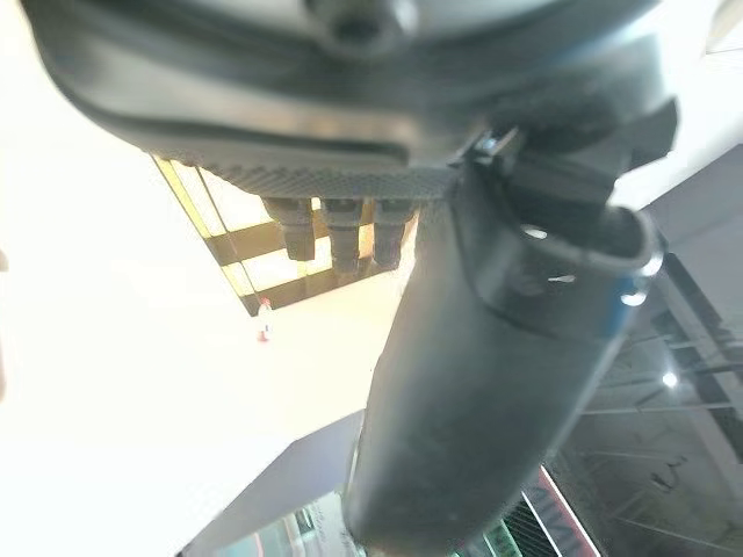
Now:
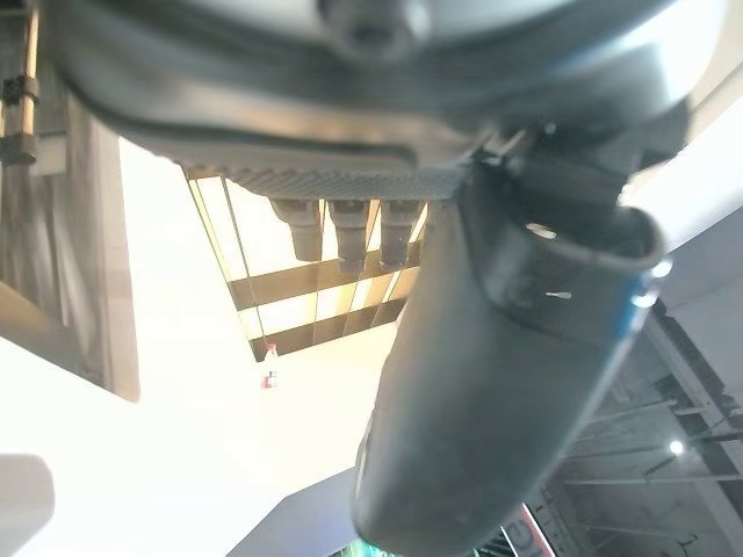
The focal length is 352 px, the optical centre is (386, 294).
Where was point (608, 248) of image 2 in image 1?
on the gripper
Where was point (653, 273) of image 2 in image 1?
on the gripper
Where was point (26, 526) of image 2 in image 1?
out of view
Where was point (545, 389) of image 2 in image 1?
on the gripper
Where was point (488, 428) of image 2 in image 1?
on the gripper
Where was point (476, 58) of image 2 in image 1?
on the gripper
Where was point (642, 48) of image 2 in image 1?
on the gripper
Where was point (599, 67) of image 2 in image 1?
on the gripper
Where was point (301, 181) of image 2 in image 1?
on the gripper
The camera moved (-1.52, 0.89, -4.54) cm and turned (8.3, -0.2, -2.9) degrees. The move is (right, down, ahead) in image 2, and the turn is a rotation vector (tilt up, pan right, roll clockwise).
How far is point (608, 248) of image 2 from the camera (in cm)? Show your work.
Match in image 1: it moves with the camera, so can't triangulate
Depth ~ 5.2 cm
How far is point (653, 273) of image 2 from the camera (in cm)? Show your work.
Match in image 1: it moves with the camera, so can't triangulate
Depth ~ 5.2 cm
